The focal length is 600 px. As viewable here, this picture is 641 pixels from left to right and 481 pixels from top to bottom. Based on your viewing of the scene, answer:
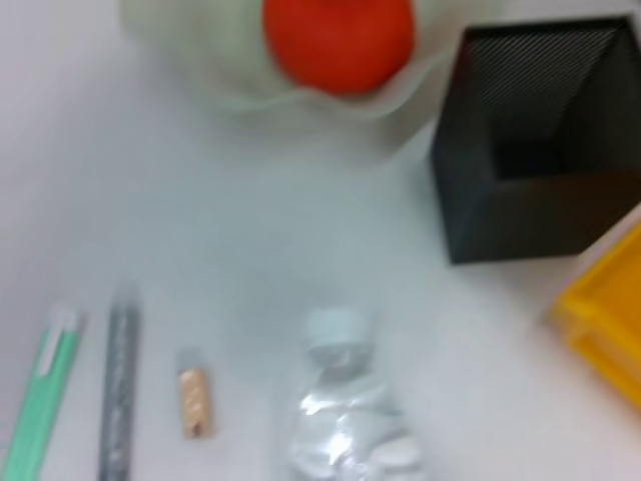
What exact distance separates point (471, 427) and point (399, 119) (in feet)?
0.574

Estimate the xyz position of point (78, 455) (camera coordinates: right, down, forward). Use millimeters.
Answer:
(-120, 103, 297)

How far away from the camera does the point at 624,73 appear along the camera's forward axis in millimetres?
255

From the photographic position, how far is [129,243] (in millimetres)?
335

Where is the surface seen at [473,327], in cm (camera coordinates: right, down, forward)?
(7.5, 4.4, 31.4)

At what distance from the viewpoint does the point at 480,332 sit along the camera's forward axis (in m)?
0.313

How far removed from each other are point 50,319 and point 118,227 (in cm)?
5.9

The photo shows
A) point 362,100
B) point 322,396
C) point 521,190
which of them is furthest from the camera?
point 362,100

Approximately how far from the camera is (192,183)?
34.7cm

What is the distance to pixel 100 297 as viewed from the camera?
32.4 centimetres

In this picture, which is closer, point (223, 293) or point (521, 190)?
point (521, 190)

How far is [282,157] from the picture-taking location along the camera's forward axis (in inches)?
13.81

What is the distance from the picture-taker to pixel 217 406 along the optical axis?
11.89 inches

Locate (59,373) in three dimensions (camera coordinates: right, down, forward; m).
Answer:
(-0.133, 0.065, 0.304)

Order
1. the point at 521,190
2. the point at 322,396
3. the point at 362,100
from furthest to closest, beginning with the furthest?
the point at 362,100, the point at 322,396, the point at 521,190

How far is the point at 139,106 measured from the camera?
1.200 ft

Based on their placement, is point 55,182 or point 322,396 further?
point 55,182

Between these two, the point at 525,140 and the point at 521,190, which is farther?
the point at 525,140

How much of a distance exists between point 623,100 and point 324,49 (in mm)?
149

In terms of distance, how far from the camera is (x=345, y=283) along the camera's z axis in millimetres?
323

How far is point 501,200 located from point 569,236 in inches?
2.58

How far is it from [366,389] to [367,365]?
1.2cm

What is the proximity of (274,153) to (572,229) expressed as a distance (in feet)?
0.544
